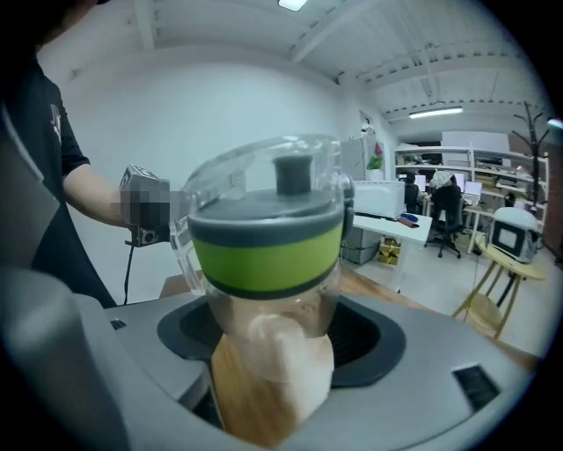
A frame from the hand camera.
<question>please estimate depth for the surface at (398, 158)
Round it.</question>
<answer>About 250 cm.</answer>
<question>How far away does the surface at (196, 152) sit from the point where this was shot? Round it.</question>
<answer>93 cm from the camera.</answer>
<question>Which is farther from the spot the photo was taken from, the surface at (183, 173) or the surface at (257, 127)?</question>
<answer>My answer is the surface at (257, 127).</answer>
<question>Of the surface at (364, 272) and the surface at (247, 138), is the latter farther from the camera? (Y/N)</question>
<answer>N</answer>
